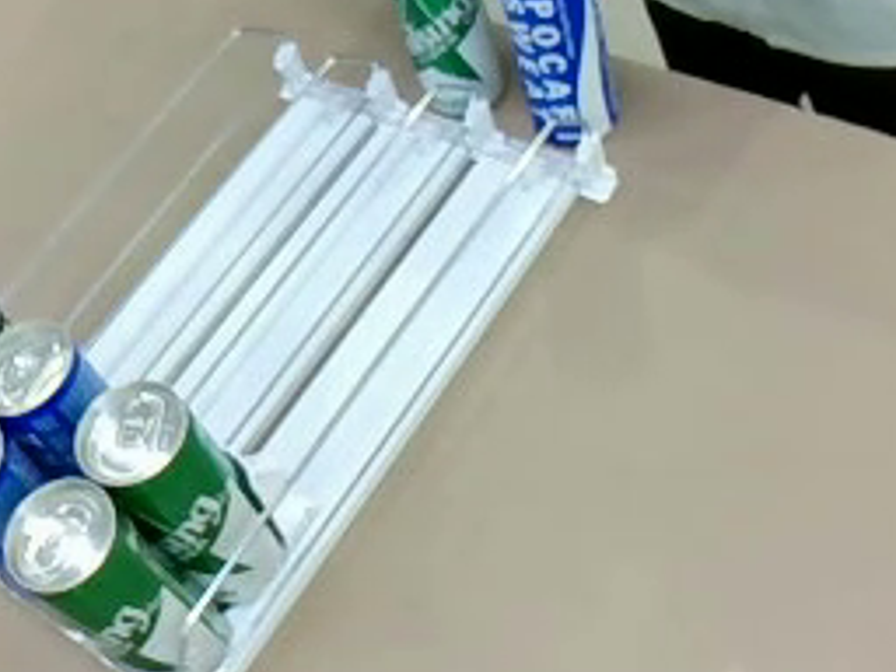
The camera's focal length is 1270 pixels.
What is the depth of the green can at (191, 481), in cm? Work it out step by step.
Physical size ≈ 4.8 cm
Edges: (145, 526), (224, 451)
Apparent size = √((224 - 145)² + (526 - 451)²) = 109 px
Distance from the camera = focal length × physical size / apparent size = 1270 × 4.8 / 109 = 55.9 cm
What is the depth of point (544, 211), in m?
0.71
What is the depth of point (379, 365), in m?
0.68
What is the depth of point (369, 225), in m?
0.74
